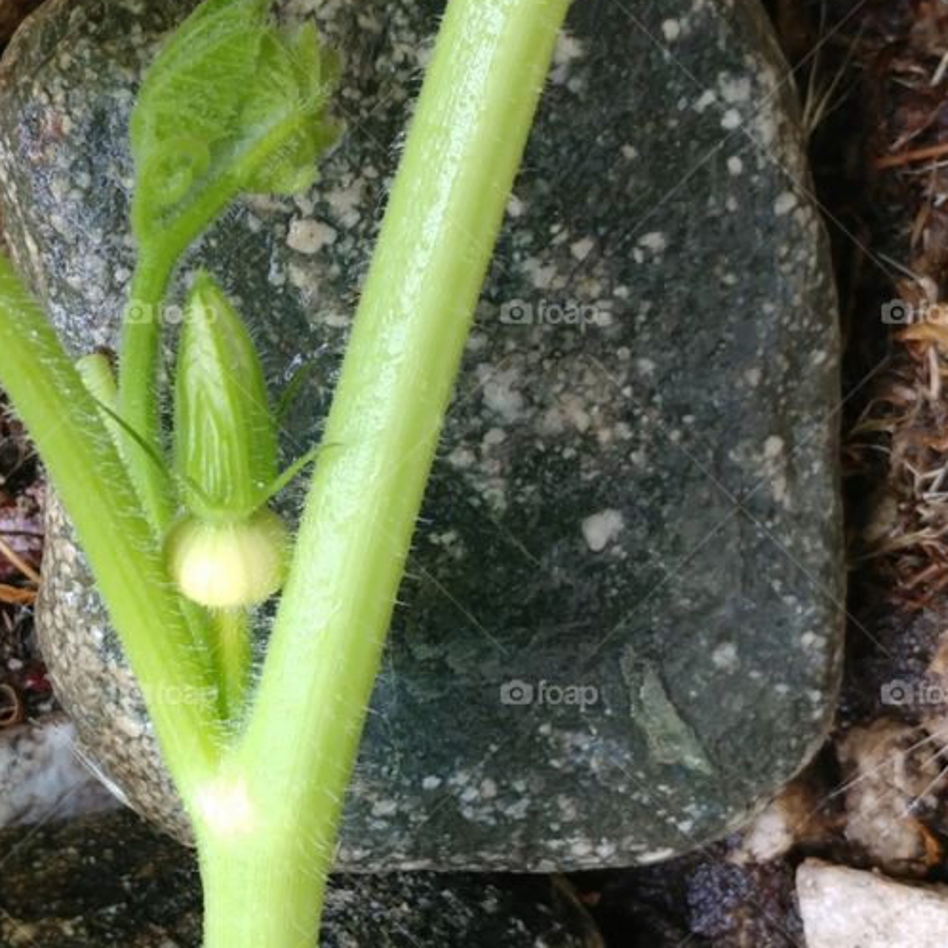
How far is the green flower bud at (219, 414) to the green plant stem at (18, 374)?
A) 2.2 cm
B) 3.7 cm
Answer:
A
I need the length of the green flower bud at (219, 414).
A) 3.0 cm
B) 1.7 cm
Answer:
A
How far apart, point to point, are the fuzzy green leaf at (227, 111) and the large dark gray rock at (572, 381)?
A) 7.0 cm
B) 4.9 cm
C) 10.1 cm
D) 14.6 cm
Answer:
A
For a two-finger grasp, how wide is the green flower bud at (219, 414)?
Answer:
0.9 cm
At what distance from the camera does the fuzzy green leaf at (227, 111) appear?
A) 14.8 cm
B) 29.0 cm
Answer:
B
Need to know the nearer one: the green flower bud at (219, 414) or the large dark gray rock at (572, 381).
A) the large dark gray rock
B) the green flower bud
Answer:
B
